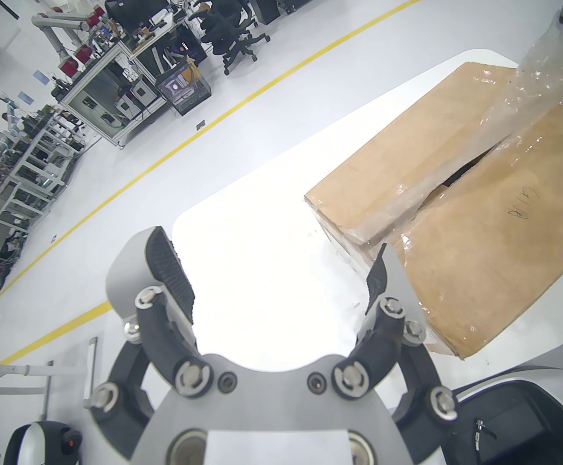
Question: Checking: how far is the spot at pixel x=459, y=60 from my camera right now?
Answer: 0.47 meters

Question: Depth reading at the box seen at x=475, y=247?
Answer: 0.18 meters

Question: Is the spot at pixel x=53, y=170 less than 7 meters from the camera?
Answer: yep

Question: Work out how far the spot at pixel x=158, y=60 is from the camera's viewpoint.
Answer: 2.32 meters

Question: camera to the spot at pixel x=213, y=174 distance pls
Answer: 1.75 meters

